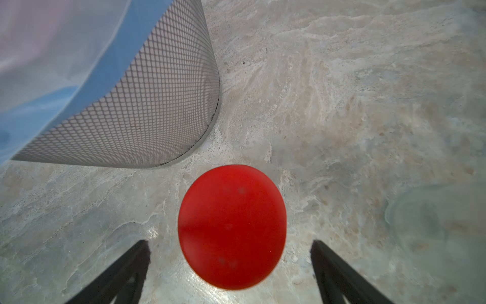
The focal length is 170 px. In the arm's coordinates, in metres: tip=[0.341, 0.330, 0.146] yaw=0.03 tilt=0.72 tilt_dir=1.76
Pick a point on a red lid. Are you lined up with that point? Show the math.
Red lid: at (231, 225)
Where the gripper would land if lowered straight down: (233, 248)
Gap right in the image ≈ -0.002 m
Gap up in the image ≈ 0.011 m
Image right, in the arm's axes = (cos(yaw), sin(yaw)) = (cos(0.03), sin(0.03)) = (1.000, 0.030)
Image up, in the arm's axes = (-sin(yaw), cos(yaw)) = (-0.030, 1.000)
Move = gap right * image right + gap up * image up = -0.002 * (1.000, 0.030) + 0.011 * (-0.030, 1.000) = (-0.002, 0.011) m
Goal = tip + move = (0.341, 0.330) + (-0.002, 0.011) = (0.339, 0.341) m
Distance to move = sqrt((-0.002)^2 + 0.011^2) = 0.011 m
Lined up (within 0.02 m)? 0.011 < 0.02, so yes
